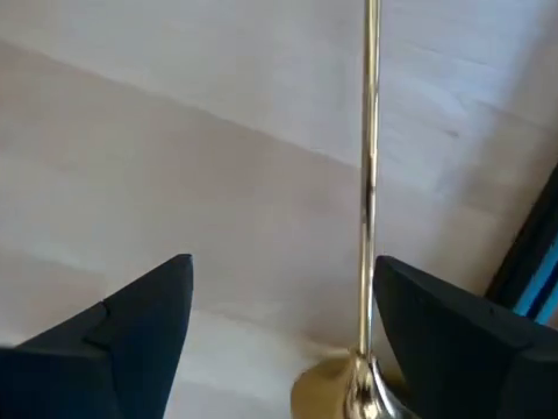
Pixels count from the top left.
The z-distance from the camera to point (424,262) is 19.5 centimetres.
When point (426,309) and the gold candle stick holder seen at (367,199) are compared by distance to the camera, the closer is point (426,309).
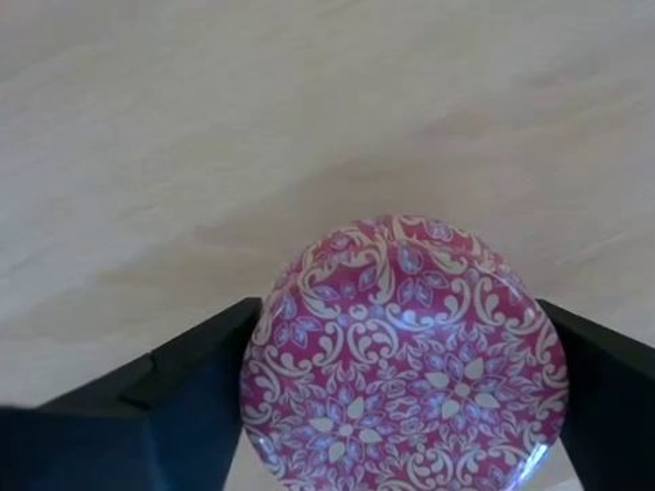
The z-distance from the camera to the pink patterned tin seen at (403,358) is 7.7 centimetres.
When point (528,465) and point (123,183) are compared by distance to the camera, the closer is point (528,465).
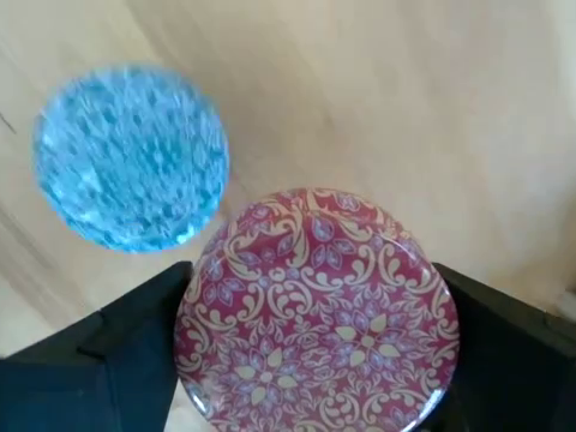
The z-distance from the camera to the blue glassy ball seen at (130,159) is 11.9 centimetres.
When point (388,69) and point (210,300) are compared by distance to the camera, the closer is point (210,300).
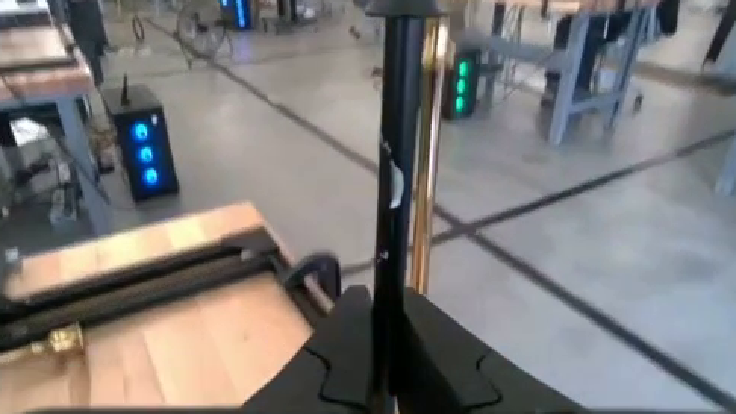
The z-distance from the camera to the black candlestick seen at (397,182) is 8.5 centimetres.
When point (626,352) and point (288,94) are compared by distance to the camera, the closer is point (626,352).
